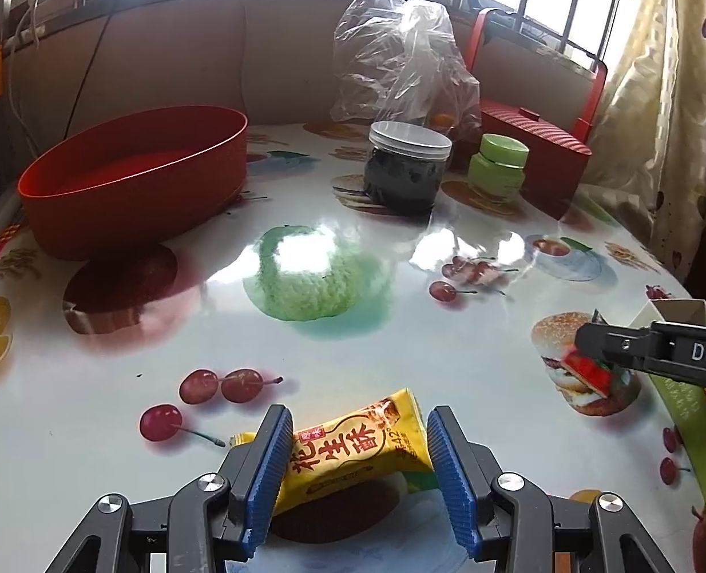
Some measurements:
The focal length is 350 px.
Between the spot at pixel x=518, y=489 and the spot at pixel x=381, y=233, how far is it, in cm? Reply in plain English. As the crow flies, the spot at pixel x=381, y=233 to the spot at pixel x=518, y=489 is 20.9 centimetres.
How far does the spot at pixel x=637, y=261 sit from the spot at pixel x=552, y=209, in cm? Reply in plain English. Measured point to point, the spot at pixel x=552, y=209 and the spot at pixel x=637, y=261 are 12.7 centimetres apart.
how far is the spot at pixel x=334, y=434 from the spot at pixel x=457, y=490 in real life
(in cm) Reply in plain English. The segment joining the spot at pixel x=457, y=490 and the spot at pixel x=334, y=434 has a length of 5.4 centimetres.
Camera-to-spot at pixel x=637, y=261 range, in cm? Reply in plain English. The spot at pixel x=637, y=261 appears at a camera distance of 32.1 centimetres.
